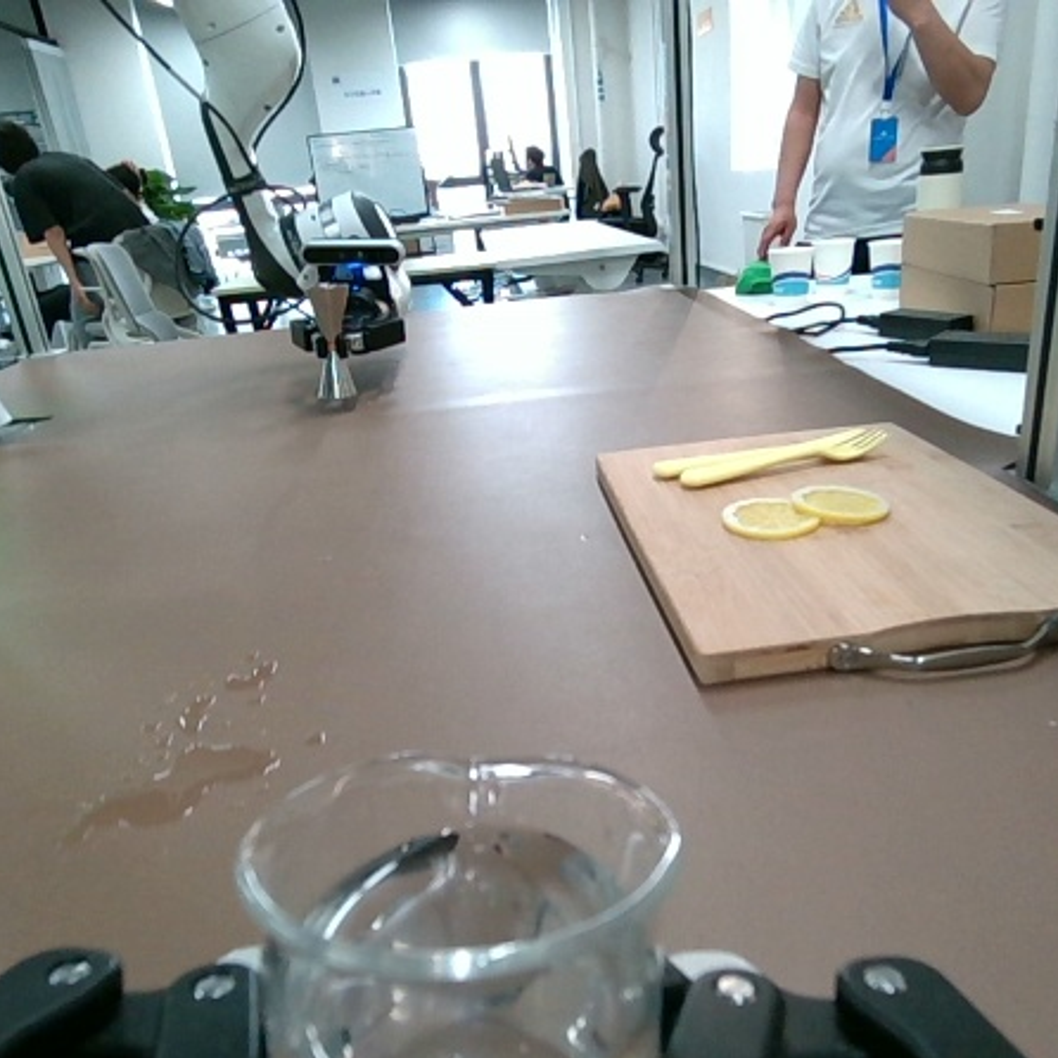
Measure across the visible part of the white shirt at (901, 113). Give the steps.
Real size ≈ 27.3 cm
Edge pixels: (819, 120), (951, 109)
Apparent size = √((951 − 819)² + (120 − 109)²) = 132 px
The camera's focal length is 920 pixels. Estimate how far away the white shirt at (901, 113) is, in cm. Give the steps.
Depth = focal length × real size ÷ apparent size = 920 × 27.3 ÷ 132 = 190.3 cm
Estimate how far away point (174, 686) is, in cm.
46.3
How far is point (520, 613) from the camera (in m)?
0.507
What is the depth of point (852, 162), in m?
1.974
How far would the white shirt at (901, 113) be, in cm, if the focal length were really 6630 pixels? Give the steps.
Depth = focal length × real size ÷ apparent size = 6630 × 27.3 ÷ 132 = 1371.2 cm
